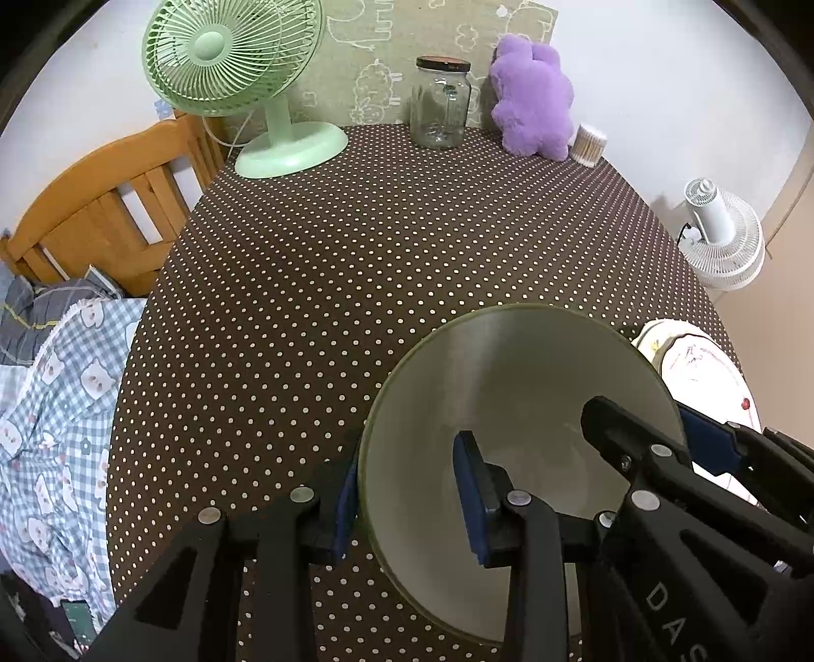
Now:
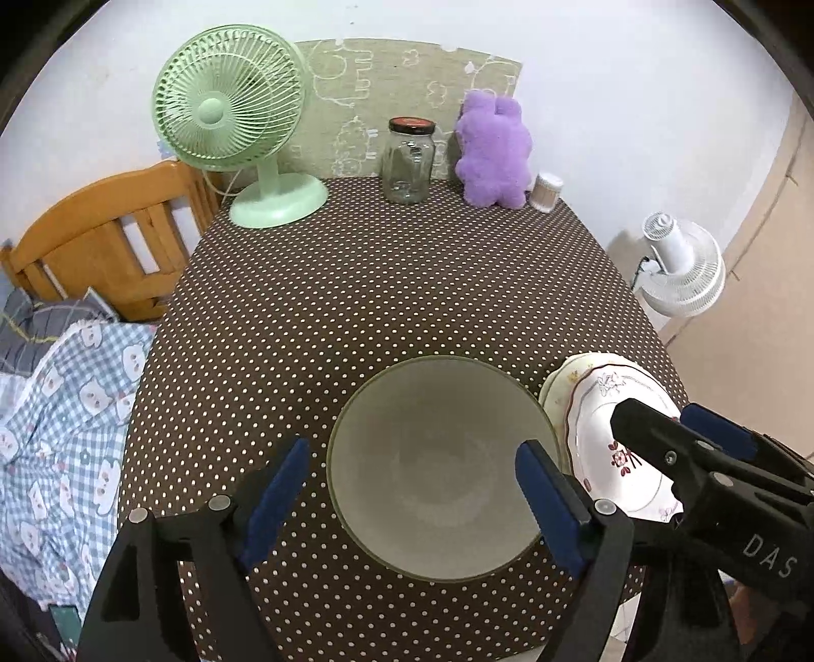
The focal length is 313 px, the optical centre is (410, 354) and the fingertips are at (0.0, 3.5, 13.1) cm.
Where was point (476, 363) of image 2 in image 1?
[565, 312]
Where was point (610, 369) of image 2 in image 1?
[690, 340]
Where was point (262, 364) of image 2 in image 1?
[270, 330]
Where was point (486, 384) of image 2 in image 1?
[579, 339]
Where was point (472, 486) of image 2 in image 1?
[559, 491]
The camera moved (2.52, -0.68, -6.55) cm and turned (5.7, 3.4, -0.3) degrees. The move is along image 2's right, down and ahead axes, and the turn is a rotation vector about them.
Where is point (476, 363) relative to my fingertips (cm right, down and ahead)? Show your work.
In image 1: (565, 312)
Lens distortion: too large to triangulate
Estimated depth: about 18.5 cm
Right of the camera = (x - centre x) * depth / focal length = (476 - 410) * 18.5 / 313 = 3.9 cm
Down from the camera = (y - centre y) * depth / focal length = (363 - 354) * 18.5 / 313 = 0.5 cm
Offset = (right, down, depth) - fingertips = (3.9, 0.5, 18.5) - (0.0, 3.5, 13.1) = (3.9, -3.0, 5.4) cm
Between the fingers? no
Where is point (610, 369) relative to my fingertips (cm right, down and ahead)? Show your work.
In image 1: (690, 340)
Lens distortion: too large to triangulate
Estimated depth: about 25.9 cm
Right of the camera: about 19.4 cm
Down from the camera: about 1.5 cm
Offset = (right, down, depth) - fingertips = (19.4, 1.5, 25.9) - (0.0, 3.5, 13.1) = (19.4, -2.0, 12.8) cm
Between the fingers? no
